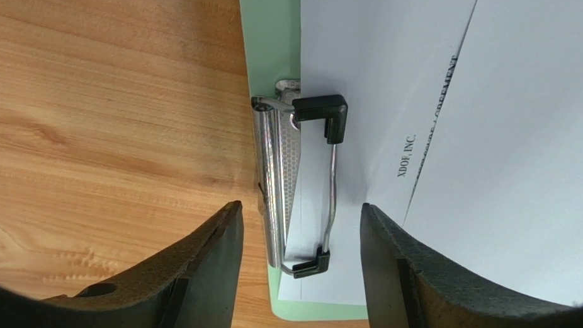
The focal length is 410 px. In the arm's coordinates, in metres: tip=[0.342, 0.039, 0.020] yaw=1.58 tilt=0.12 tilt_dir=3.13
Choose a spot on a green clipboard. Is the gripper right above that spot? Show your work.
Green clipboard: pixel (279, 61)
Where the gripper would land: (301, 200)
Offset right in the image ≈ -0.006 m
Offset up in the image ≈ 0.056 m
Image right, in the arm's axes = (cos(yaw), sin(yaw)) = (cos(1.58), sin(1.58)) = (-0.009, 1.000)
Image up, in the arm's axes = (-sin(yaw), cos(yaw)) = (-1.000, -0.009)
Move = offset right × image right + offset up × image up = -0.006 × (-0.009, 1.000) + 0.056 × (-1.000, -0.009) = (-0.056, -0.007) m
Target = tip + move = (0.342, 0.039) + (-0.056, -0.007) = (0.286, 0.032) m
Distance to move = √((-0.056)² + (-0.007)²) = 0.056 m
Lined up (within 0.02 m)? 0.056 ≥ 0.02, so no
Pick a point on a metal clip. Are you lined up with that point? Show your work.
Metal clip: pixel (279, 113)
Where the gripper would land: (301, 200)
Offset right in the image ≈ -0.007 m
Offset up in the image ≈ 0.041 m
Image right, in the arm's axes = (cos(yaw), sin(yaw)) = (cos(1.58), sin(1.58)) = (-0.009, 1.000)
Image up, in the arm's axes = (-sin(yaw), cos(yaw)) = (-1.000, -0.009)
Move = offset right × image right + offset up × image up = -0.007 × (-0.009, 1.000) + 0.041 × (-1.000, -0.009) = (-0.041, -0.007) m
Target = tip + move = (0.342, 0.039) + (-0.041, -0.007) = (0.301, 0.032) m
Distance to move = √((-0.041)² + (-0.007)²) = 0.042 m
Lined up (within 0.02 m)? 0.042 ≥ 0.02, so no
